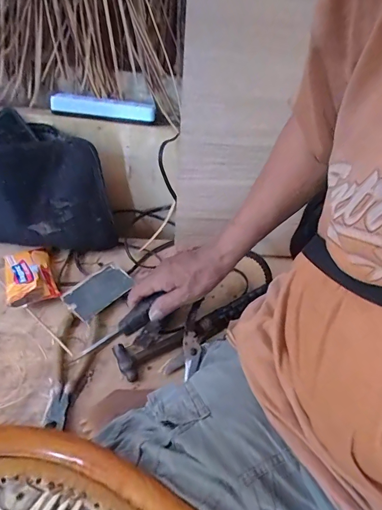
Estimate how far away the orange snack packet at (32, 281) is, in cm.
55.3
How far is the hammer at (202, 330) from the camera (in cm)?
52.9
